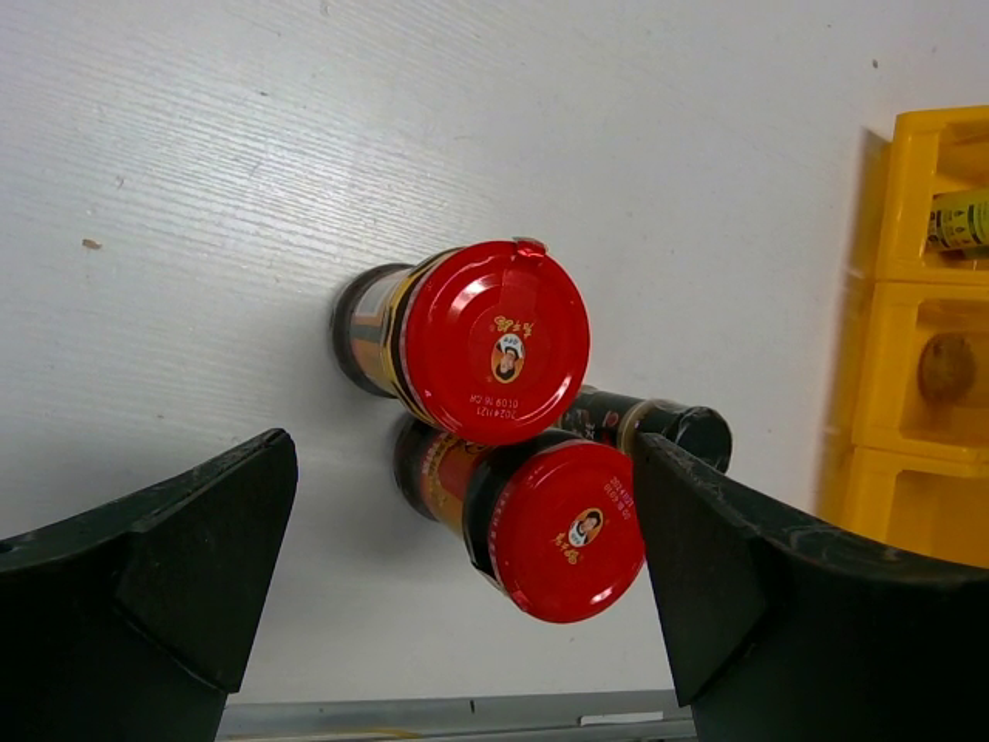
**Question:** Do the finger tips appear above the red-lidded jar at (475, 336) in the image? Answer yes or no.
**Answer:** no

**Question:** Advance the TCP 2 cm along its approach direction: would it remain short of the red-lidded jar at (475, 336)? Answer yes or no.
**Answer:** yes

